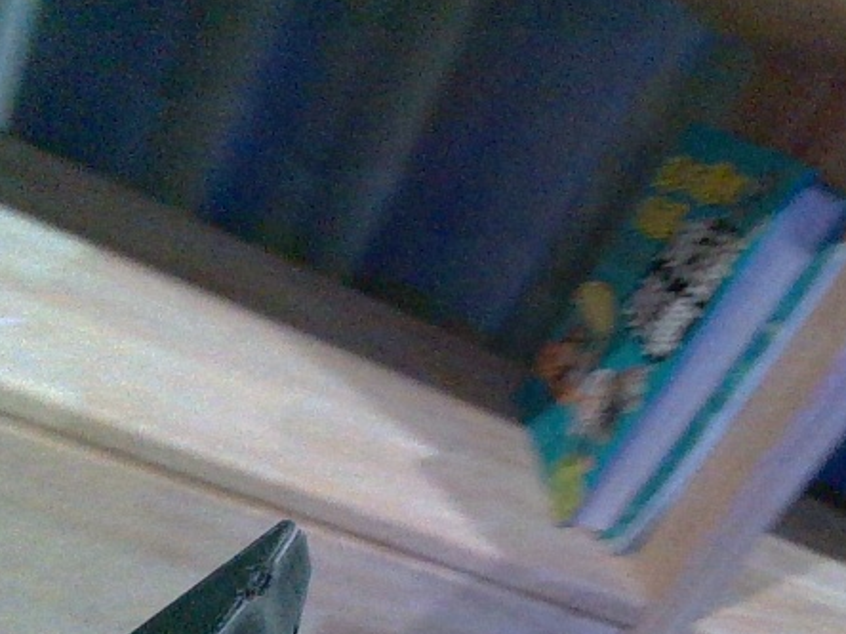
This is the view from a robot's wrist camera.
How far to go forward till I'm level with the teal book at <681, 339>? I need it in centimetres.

30.9 cm

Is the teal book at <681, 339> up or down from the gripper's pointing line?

down

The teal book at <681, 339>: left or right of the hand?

right

